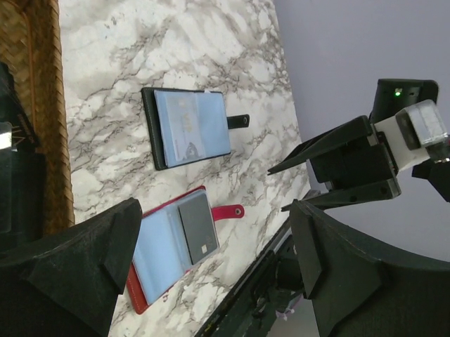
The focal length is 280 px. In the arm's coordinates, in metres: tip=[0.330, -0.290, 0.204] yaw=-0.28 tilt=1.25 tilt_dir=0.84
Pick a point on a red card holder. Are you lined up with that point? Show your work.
Red card holder: pixel (233, 210)
Going straight down, the gripper lands at: (65, 209)
Error right in the picture ≈ 0.228 m
Error up in the picture ≈ 0.000 m
Picture right, in the arm's axes = (cos(yaw), sin(yaw)) = (cos(-0.28), sin(-0.28)) = (0.961, -0.276)
Picture up, in the arm's axes = (-sin(yaw), cos(yaw)) = (0.276, 0.961)
Move = error right · picture right + error up · picture up = 0.228 · (0.961, -0.276) + 0.000 · (0.276, 0.961) = (0.219, -0.063) m
Goal = tip + move = (0.330, -0.290) + (0.219, -0.063) = (0.549, -0.353) m
Distance to move = √(0.219² + (-0.063)²) = 0.228 m
Lined up (within 0.02 m)? 0.228 ≥ 0.02, so no
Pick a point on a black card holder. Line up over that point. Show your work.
Black card holder: pixel (236, 122)
Going straight down, the gripper lands at: (65, 209)
Error right in the picture ≈ 0.252 m
Error up in the picture ≈ 0.148 m
Picture right, in the arm's axes = (cos(yaw), sin(yaw)) = (cos(-0.28), sin(-0.28)) = (0.961, -0.276)
Picture up, in the arm's axes = (-sin(yaw), cos(yaw)) = (0.276, 0.961)
Move = error right · picture right + error up · picture up = 0.252 · (0.961, -0.276) + 0.148 · (0.276, 0.961) = (0.283, 0.073) m
Goal = tip + move = (0.330, -0.290) + (0.283, 0.073) = (0.613, -0.217) m
Distance to move = √(0.283² + 0.073²) = 0.292 m
Lined up to begin with (within 0.02 m)? 0.292 ≥ 0.02, so no
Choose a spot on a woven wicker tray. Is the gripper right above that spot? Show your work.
Woven wicker tray: pixel (30, 42)
Going straight down, the gripper lands at: (65, 209)
Error right in the picture ≈ -0.046 m
Error up in the picture ≈ 0.142 m
Picture right, in the arm's axes = (cos(yaw), sin(yaw)) = (cos(-0.28), sin(-0.28)) = (0.961, -0.276)
Picture up, in the arm's axes = (-sin(yaw), cos(yaw)) = (0.276, 0.961)
Move = error right · picture right + error up · picture up = -0.046 · (0.961, -0.276) + 0.142 · (0.276, 0.961) = (-0.005, 0.149) m
Goal = tip + move = (0.330, -0.290) + (-0.005, 0.149) = (0.325, -0.141) m
Distance to move = √((-0.005)² + 0.149²) = 0.149 m
Lined up (within 0.02 m)? 0.149 ≥ 0.02, so no
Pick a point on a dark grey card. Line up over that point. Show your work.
Dark grey card: pixel (197, 221)
Going straight down, the gripper lands at: (65, 209)
Error right in the picture ≈ 0.171 m
Error up in the picture ≈ -0.015 m
Picture right, in the arm's axes = (cos(yaw), sin(yaw)) = (cos(-0.28), sin(-0.28)) = (0.961, -0.276)
Picture up, in the arm's axes = (-sin(yaw), cos(yaw)) = (0.276, 0.961)
Move = error right · picture right + error up · picture up = 0.171 · (0.961, -0.276) + (-0.015) · (0.276, 0.961) = (0.160, -0.062) m
Goal = tip + move = (0.330, -0.290) + (0.160, -0.062) = (0.490, -0.352) m
Distance to move = √(0.160² + (-0.062)²) = 0.172 m
Lined up to begin with (within 0.02 m)? 0.172 ≥ 0.02, so no
